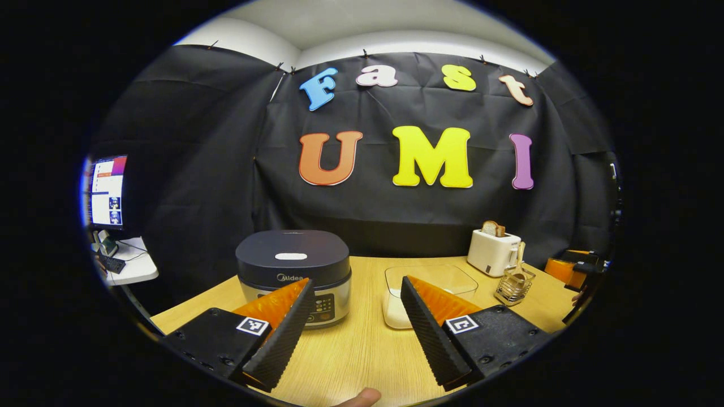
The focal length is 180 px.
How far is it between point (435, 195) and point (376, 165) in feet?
0.907

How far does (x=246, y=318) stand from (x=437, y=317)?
0.106 meters

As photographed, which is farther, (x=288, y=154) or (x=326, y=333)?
(x=288, y=154)

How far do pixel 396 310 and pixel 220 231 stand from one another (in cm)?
87.2

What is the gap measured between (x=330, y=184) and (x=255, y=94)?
2.797 ft

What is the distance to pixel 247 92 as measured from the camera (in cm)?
70.4

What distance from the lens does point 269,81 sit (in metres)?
0.804

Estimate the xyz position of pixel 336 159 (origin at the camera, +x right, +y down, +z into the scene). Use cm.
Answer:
(-11.2, -23.5, 78.0)

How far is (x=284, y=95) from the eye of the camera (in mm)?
853

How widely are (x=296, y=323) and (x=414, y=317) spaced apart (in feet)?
0.256

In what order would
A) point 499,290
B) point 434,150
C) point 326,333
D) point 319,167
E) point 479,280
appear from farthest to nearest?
point 319,167 > point 434,150 > point 479,280 > point 499,290 > point 326,333

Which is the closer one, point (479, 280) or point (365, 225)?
point (479, 280)

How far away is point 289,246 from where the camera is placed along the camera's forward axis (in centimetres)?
29.6

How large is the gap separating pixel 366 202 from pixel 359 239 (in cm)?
18.2

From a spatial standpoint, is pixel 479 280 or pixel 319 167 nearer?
pixel 479 280

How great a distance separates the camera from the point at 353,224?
0.743 meters

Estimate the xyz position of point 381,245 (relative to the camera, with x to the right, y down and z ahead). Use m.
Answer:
(0.088, 0.195, 0.742)

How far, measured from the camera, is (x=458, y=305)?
0.084 m

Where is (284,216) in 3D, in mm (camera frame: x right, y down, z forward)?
(-378, 61, 823)

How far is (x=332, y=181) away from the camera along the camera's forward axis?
770 mm

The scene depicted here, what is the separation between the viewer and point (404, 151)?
68.6 cm

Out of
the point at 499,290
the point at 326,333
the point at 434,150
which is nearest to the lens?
the point at 326,333

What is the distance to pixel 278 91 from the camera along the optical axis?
2.820 feet
